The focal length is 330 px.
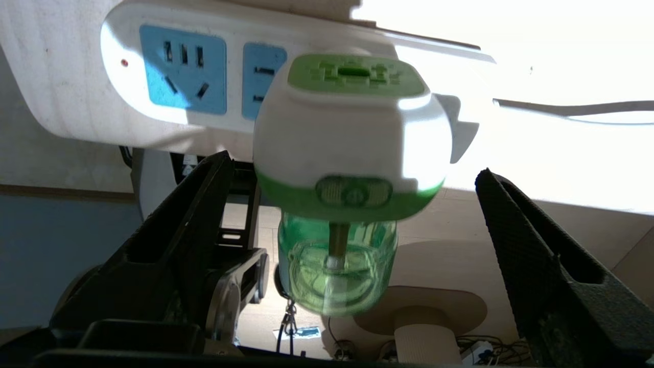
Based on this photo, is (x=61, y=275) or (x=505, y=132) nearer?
(x=505, y=132)

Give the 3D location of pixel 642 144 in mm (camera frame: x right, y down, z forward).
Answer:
(174, -22, 178)

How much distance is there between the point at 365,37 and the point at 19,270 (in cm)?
126.5

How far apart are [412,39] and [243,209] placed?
77.1cm

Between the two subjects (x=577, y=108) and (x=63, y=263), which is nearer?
(x=577, y=108)

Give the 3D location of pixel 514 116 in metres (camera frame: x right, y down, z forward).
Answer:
(0.099, -0.036, 0.172)

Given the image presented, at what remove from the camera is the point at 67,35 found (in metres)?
0.161

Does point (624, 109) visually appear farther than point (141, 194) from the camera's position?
No

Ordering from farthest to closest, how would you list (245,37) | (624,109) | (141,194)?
1. (141,194)
2. (624,109)
3. (245,37)

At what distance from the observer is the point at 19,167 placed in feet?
3.709

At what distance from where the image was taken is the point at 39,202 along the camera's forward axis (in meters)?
1.126

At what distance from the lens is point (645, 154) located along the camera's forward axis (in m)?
0.181

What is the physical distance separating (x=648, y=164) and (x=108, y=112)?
309 mm

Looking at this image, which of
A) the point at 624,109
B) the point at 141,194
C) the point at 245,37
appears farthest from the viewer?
the point at 141,194

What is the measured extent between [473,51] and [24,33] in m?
0.219

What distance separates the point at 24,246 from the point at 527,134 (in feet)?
4.447

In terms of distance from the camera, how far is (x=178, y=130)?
0.611 ft

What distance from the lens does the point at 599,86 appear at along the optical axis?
0.162 meters

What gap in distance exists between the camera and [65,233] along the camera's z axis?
1053 mm

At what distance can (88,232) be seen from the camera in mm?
1061

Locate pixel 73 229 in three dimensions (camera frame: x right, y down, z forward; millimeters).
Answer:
(-833, 146, 1064)

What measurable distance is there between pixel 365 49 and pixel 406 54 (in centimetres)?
2.1

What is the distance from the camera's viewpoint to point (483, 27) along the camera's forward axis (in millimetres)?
150
